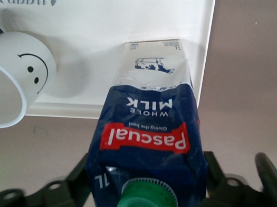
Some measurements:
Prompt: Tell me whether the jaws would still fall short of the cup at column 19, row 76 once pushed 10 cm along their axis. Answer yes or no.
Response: no

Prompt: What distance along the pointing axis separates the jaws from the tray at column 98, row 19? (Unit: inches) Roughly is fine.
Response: 4 in

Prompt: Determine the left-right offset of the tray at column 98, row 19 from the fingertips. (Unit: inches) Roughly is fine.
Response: 3 in left

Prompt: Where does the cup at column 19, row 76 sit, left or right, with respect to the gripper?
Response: left

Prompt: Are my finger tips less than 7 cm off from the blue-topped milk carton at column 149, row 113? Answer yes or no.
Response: yes

